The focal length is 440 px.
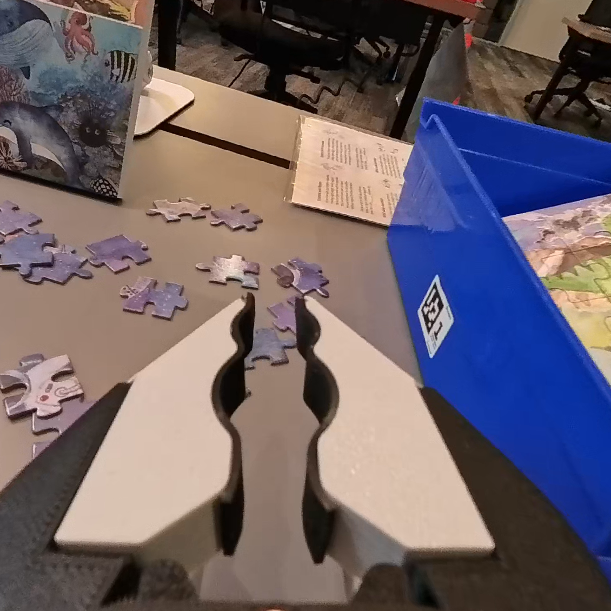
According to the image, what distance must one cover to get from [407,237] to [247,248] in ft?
0.371

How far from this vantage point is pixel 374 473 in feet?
0.240

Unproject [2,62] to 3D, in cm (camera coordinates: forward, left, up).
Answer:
(29.5, 20.6, 16.3)

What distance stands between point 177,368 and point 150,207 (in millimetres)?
259

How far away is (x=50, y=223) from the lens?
28.2 cm

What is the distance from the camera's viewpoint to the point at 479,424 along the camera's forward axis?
0.187m

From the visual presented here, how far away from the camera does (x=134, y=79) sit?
29.9 cm

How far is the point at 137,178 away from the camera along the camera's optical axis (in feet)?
1.150

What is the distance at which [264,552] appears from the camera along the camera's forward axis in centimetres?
16.2

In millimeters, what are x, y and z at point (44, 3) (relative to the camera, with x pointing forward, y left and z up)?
(290, 173, 195)

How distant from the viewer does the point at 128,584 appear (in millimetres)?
57

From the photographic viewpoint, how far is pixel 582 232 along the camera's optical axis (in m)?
0.314

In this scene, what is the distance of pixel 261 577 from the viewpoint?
0.155m

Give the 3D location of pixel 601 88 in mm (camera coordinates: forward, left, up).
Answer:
(5119, -3140, 2281)

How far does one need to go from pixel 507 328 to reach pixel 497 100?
473.0 cm
